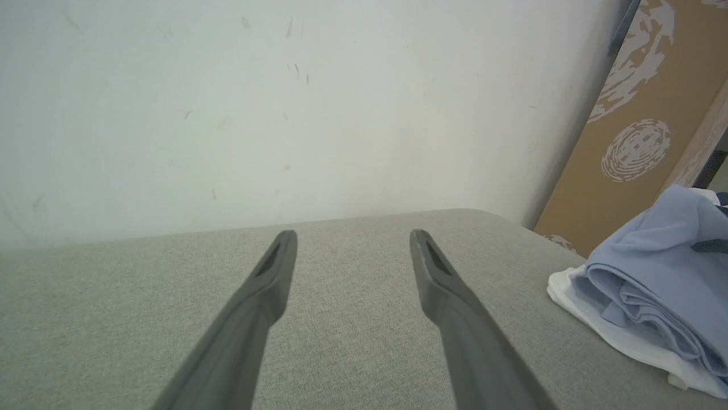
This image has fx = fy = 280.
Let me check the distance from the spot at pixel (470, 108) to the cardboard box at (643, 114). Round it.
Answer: 19 inches
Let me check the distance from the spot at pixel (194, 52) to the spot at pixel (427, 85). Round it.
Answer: 17 inches
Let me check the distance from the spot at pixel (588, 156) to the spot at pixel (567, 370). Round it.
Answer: 33 inches
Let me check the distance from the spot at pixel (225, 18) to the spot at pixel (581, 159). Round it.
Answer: 39 inches
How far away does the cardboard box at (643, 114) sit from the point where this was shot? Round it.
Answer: 27 inches
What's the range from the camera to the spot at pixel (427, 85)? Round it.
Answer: 23 inches
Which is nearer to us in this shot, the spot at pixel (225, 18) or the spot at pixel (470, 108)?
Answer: the spot at pixel (225, 18)
